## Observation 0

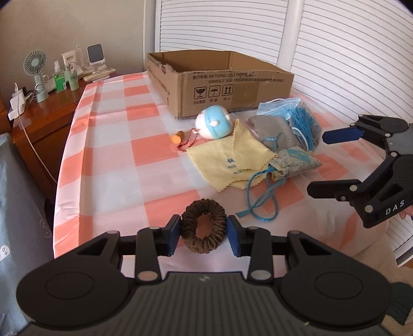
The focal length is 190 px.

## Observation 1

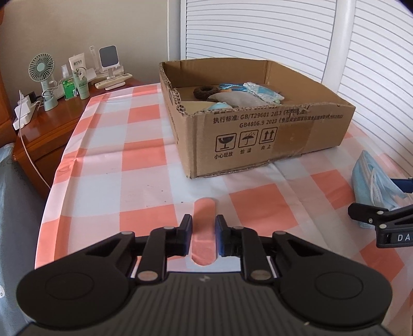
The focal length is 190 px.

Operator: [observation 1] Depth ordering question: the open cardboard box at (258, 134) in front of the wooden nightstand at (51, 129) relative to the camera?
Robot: yes
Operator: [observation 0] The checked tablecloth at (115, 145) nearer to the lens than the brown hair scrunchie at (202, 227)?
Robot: no
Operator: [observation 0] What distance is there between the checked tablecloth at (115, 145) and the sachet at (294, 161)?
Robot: 22.9 centimeters
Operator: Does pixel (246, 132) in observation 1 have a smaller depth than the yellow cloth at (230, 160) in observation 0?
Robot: yes
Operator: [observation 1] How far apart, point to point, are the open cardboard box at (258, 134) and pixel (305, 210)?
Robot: 9.2 centimeters
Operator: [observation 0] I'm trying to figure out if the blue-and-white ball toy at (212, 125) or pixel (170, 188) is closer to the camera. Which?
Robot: pixel (170, 188)
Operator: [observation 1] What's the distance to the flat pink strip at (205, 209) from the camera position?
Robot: 16.4 centimeters
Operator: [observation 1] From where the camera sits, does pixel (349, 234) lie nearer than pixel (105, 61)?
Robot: yes
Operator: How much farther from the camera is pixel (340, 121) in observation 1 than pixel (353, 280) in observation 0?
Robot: 16.6 centimeters
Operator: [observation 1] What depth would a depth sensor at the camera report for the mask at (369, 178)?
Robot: 15.9 centimeters
